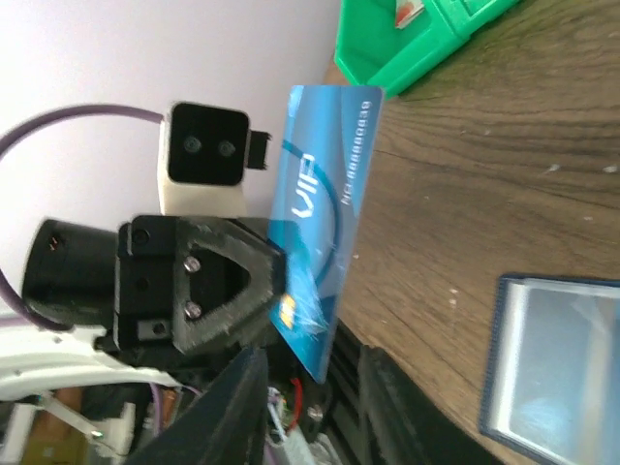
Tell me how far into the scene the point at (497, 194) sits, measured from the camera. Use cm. 27.8 cm.
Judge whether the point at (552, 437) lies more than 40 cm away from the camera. No.
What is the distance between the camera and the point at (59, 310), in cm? 21.6 cm.
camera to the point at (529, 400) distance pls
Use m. 0.217 m.
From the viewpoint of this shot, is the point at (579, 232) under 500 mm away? Yes.
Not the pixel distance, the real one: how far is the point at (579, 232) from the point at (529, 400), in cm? 10.3 cm.
